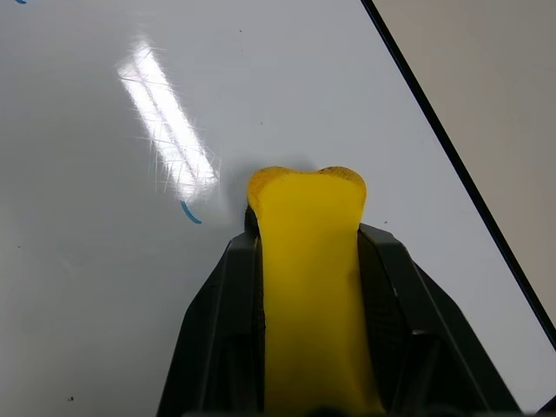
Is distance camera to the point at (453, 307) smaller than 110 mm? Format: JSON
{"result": true}

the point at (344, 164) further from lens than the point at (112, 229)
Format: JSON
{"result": true}

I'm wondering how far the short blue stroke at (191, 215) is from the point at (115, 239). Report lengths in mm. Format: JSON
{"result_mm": 23}

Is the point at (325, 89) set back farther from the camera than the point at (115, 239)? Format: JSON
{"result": true}

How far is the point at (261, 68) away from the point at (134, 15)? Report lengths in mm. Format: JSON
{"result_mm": 45}

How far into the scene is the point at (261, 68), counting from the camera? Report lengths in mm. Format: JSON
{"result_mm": 121}

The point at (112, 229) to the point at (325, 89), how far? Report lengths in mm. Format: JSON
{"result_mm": 87}

